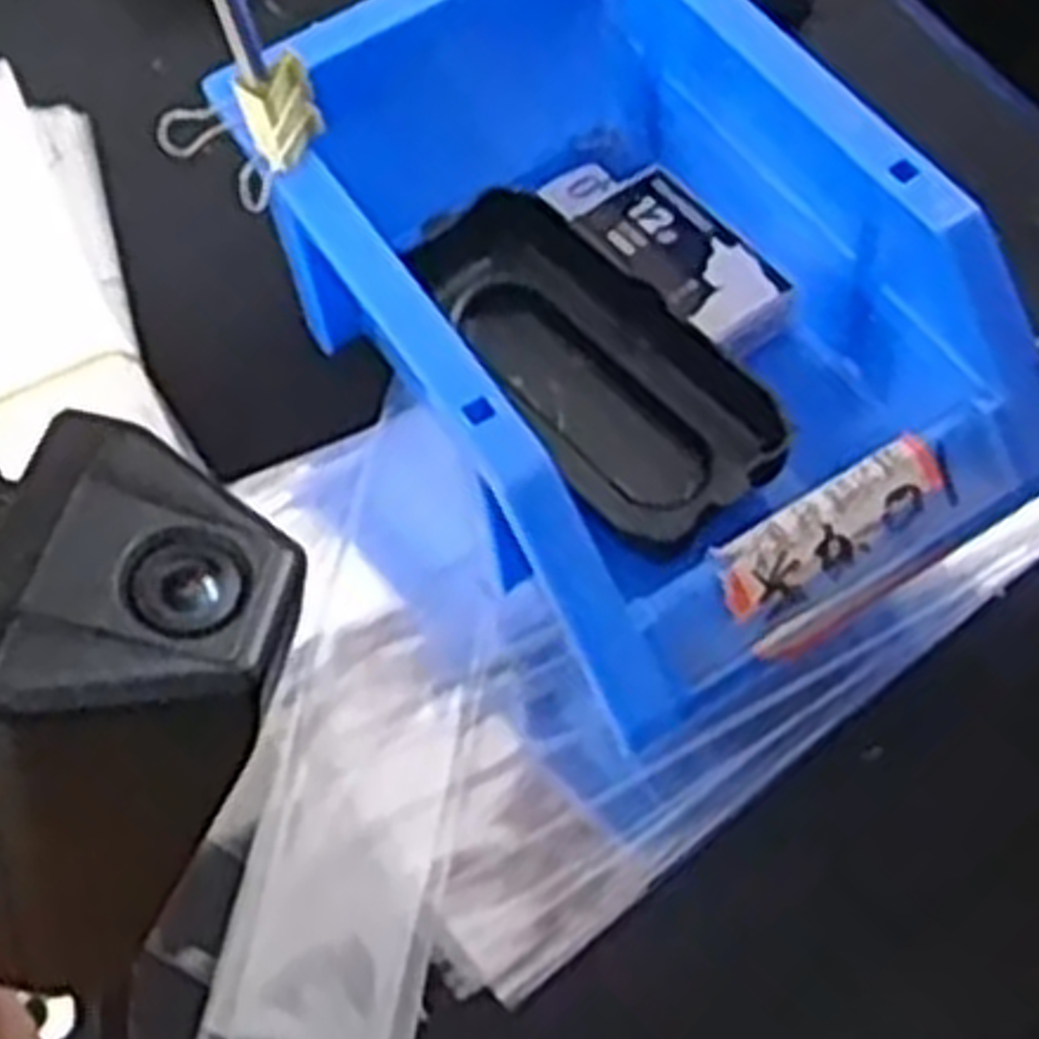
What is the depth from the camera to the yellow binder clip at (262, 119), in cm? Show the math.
Edge pixels: (157, 141), (323, 121)
Real span across the view ≈ 3.8 cm
Apparent span = √((323 - 157)² + (141 - 121)²) = 167 px
Focal length ≈ 1660 px
Depth = focal length × real span / apparent span = 1660 × 3.8 / 167 = 37.8 cm
